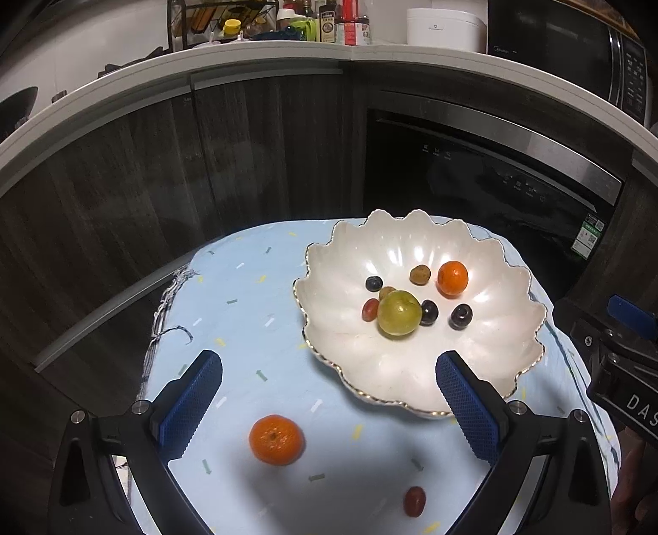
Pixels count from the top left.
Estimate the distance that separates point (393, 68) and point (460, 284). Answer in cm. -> about 48.5 cm
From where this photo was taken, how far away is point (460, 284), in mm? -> about 297 mm
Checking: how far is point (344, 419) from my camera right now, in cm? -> about 21.6 cm
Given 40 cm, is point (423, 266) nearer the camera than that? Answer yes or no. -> yes
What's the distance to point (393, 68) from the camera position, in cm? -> about 44.2 cm
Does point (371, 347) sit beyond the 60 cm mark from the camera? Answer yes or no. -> no
